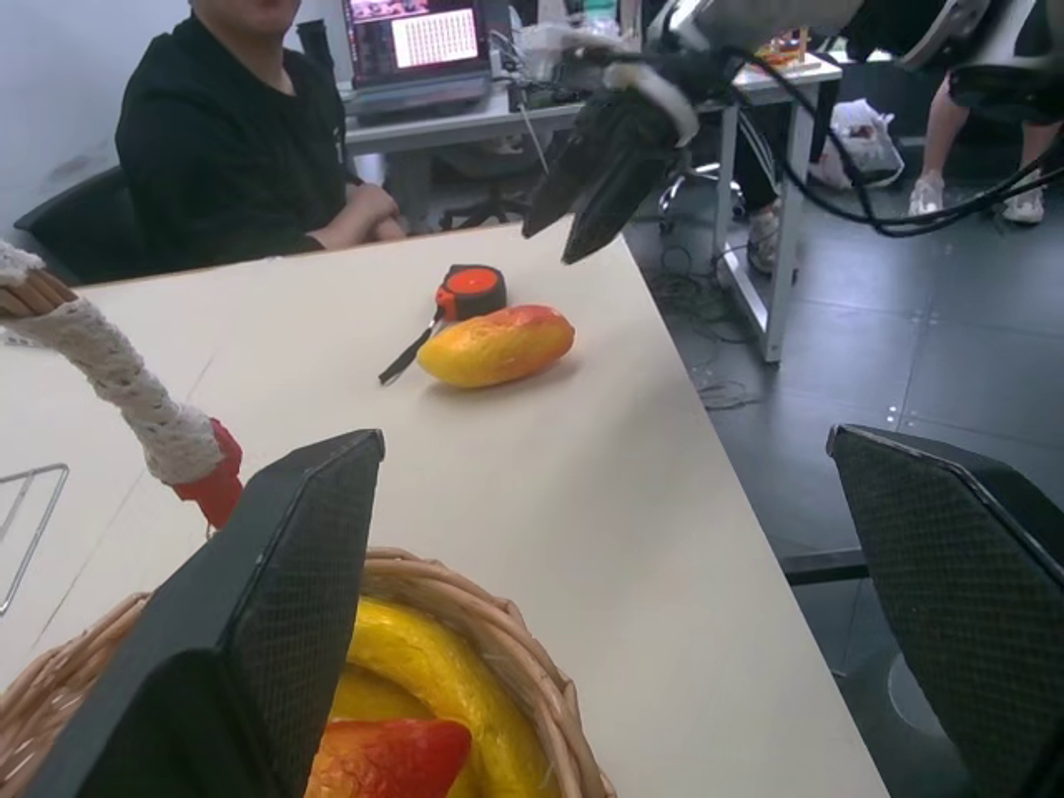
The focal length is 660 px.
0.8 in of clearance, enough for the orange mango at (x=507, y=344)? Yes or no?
No
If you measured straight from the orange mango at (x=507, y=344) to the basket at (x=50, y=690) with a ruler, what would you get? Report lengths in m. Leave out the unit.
0.326
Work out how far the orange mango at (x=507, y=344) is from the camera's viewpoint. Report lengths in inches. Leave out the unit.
18.9
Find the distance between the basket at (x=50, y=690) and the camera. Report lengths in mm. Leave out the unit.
235
